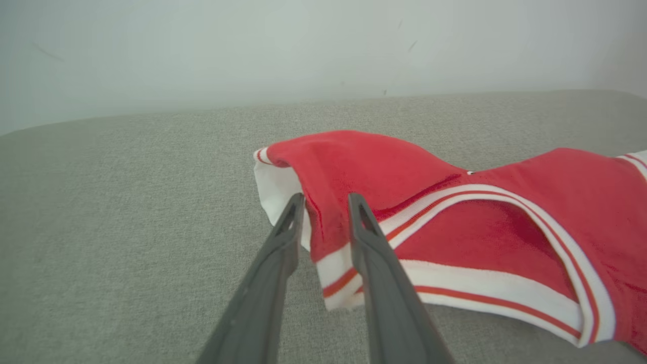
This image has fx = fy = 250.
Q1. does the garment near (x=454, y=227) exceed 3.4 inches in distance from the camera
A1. Yes

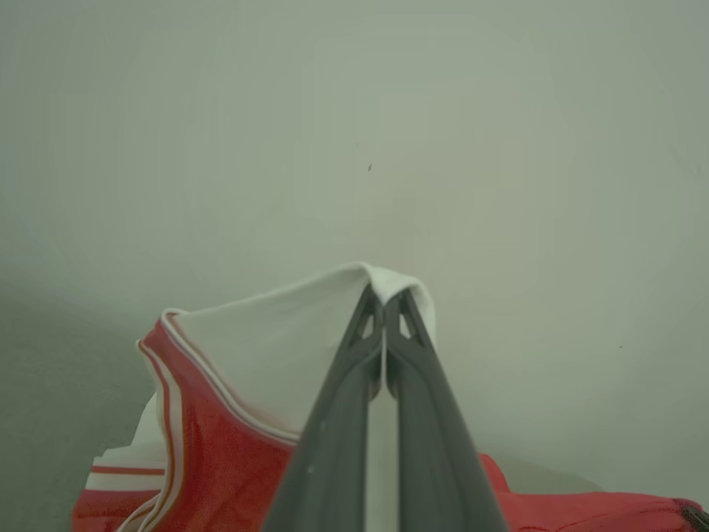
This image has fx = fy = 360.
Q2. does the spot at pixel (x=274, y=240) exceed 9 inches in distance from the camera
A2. Yes

